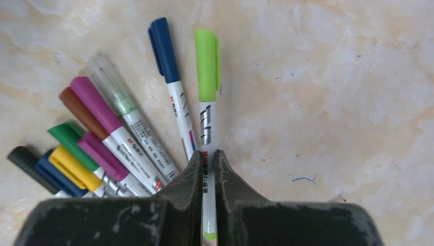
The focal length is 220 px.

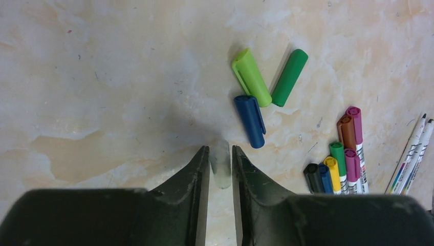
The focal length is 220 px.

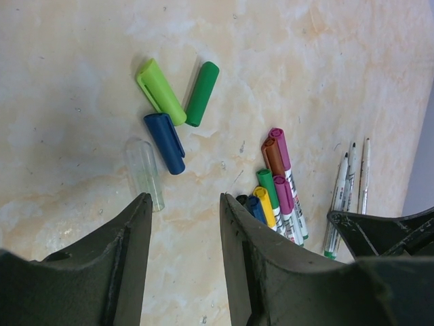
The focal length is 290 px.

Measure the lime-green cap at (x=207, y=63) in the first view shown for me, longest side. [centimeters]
4
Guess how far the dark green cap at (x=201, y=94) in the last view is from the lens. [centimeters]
19
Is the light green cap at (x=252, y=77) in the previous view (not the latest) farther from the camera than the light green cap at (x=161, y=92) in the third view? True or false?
False.
